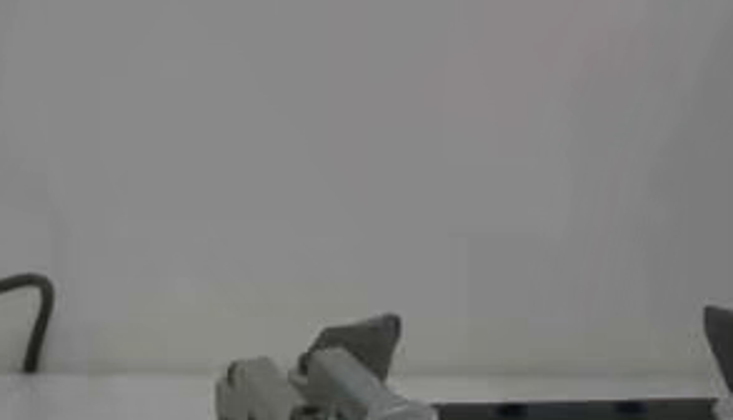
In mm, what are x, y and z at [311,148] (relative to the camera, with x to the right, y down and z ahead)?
(-32, -38, 526)

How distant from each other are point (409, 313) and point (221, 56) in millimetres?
196

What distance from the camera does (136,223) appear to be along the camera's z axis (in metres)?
0.54

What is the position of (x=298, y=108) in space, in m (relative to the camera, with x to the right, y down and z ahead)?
(-0.039, -0.062, 0.522)

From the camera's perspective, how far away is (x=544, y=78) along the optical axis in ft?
1.69

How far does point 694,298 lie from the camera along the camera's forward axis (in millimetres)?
537

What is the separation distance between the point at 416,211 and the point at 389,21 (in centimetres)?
12.0

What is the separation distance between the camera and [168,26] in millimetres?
514

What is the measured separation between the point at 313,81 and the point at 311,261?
112 millimetres

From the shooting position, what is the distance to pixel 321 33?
0.51 meters

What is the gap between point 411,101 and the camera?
51.9 centimetres

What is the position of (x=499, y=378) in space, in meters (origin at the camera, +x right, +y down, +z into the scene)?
(0.087, 0.110, 0.544)

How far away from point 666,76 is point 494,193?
0.449 feet

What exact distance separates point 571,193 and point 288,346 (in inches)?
8.00

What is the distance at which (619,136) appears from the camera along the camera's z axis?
52.0 centimetres

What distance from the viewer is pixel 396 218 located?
1.748ft

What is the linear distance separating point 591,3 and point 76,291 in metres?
0.36

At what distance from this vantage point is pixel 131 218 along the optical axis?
0.54m
